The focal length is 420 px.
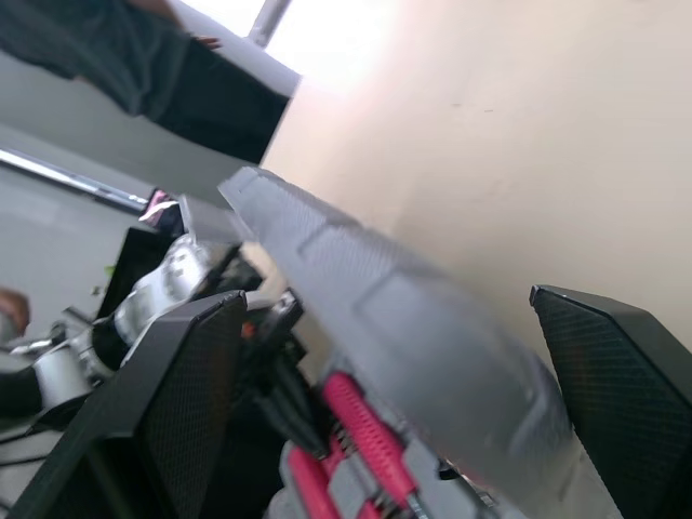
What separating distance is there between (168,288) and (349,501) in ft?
0.55

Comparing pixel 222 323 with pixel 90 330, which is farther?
pixel 90 330

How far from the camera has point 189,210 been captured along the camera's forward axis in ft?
0.85

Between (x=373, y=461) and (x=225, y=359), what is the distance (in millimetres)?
176

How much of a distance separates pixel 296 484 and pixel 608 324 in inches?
9.81

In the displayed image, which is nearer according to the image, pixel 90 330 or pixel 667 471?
pixel 667 471

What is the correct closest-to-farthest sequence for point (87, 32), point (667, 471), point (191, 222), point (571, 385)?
point (667, 471), point (571, 385), point (191, 222), point (87, 32)

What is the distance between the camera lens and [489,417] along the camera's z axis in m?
0.08

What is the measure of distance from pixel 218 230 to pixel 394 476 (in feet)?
0.56

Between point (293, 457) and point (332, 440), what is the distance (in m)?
0.03

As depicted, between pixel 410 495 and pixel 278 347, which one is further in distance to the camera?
pixel 278 347

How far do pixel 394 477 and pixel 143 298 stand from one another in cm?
19.5

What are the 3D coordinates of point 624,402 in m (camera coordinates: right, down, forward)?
(0.044, 0.023, 0.068)

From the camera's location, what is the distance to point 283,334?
272 mm

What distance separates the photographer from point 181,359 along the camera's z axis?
2.59 inches

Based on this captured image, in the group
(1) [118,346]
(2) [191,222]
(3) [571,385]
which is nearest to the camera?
(3) [571,385]

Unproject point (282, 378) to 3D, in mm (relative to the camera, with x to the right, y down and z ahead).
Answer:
(-41, 74, 269)

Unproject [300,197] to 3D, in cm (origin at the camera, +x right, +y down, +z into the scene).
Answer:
(-1.7, -2.3, 15.2)

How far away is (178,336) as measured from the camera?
0.07 metres

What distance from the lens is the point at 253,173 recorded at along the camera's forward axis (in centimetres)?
18.4

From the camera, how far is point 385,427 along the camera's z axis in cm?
23.9

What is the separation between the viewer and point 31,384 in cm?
34.9

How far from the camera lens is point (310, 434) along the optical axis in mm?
258
